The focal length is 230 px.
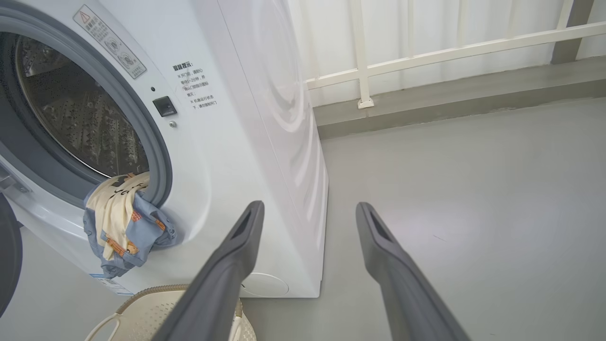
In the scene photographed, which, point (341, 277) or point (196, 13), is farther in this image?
point (341, 277)

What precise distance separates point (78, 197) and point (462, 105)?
1181 millimetres

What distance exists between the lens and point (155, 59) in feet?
0.737

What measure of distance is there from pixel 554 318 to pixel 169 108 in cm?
65.9

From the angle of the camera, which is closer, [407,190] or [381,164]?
[407,190]

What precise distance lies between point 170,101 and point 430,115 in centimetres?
94.8

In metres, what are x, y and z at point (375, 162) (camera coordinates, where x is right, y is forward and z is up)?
(0.255, 0.824, 0.024)

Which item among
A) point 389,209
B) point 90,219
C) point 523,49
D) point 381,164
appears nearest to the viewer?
point 90,219

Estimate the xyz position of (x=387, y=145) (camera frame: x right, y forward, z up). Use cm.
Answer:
(32.0, 89.2, 9.3)

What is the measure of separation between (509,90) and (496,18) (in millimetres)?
281

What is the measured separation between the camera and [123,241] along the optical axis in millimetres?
378

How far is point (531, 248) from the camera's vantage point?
17.93 inches

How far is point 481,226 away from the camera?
0.528 meters

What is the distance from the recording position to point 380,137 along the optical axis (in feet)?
3.109

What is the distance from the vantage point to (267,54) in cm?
33.6

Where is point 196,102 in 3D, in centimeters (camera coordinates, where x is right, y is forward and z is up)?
(-11.4, 24.6, 7.1)

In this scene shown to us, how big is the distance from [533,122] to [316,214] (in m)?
0.847

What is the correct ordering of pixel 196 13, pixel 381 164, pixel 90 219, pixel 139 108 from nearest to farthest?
pixel 196 13 < pixel 139 108 < pixel 90 219 < pixel 381 164

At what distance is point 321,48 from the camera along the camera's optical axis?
3.127ft

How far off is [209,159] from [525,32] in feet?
4.129

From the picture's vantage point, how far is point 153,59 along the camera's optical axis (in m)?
0.225

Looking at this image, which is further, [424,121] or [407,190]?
[424,121]

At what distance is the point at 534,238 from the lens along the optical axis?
0.469 meters
